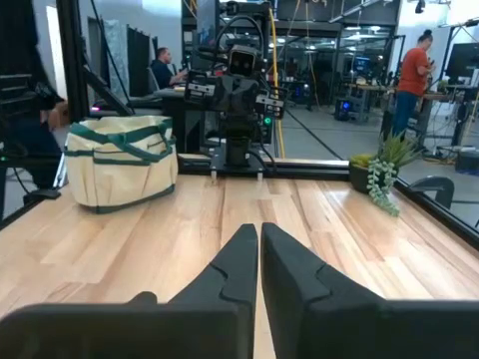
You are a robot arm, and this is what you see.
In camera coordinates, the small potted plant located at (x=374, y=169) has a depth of 655 mm.
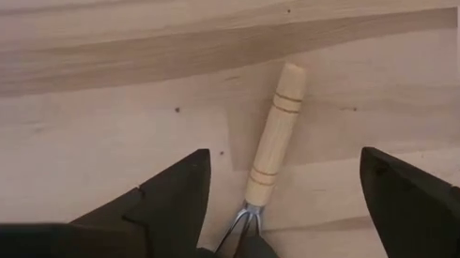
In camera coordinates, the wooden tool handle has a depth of 182 mm.
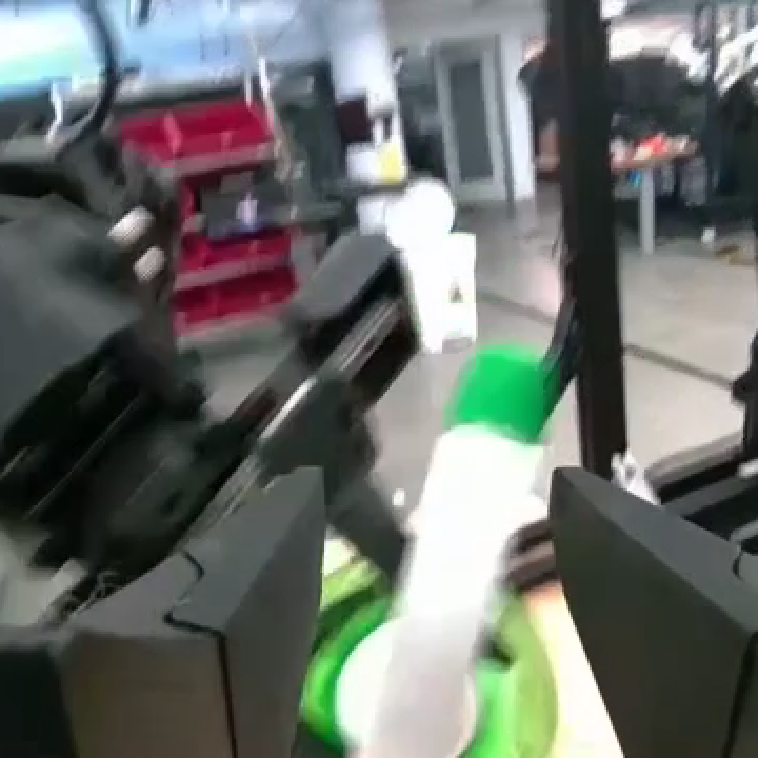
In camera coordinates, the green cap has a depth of 105 mm.
